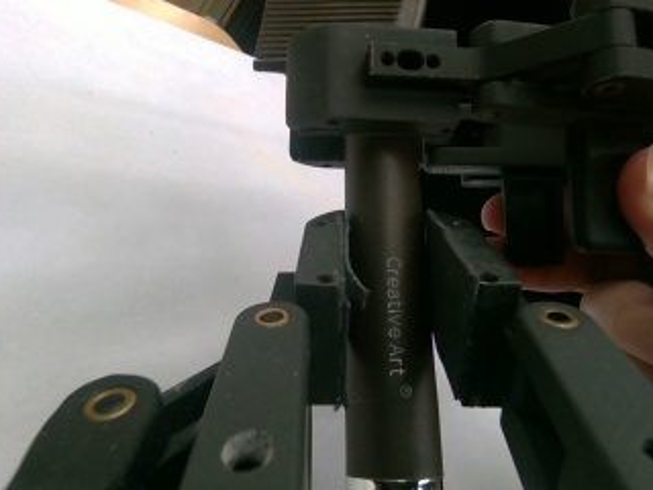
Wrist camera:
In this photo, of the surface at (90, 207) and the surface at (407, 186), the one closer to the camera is the surface at (407, 186).
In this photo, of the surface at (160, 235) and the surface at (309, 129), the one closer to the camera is the surface at (309, 129).
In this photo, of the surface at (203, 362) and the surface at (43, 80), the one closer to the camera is the surface at (203, 362).
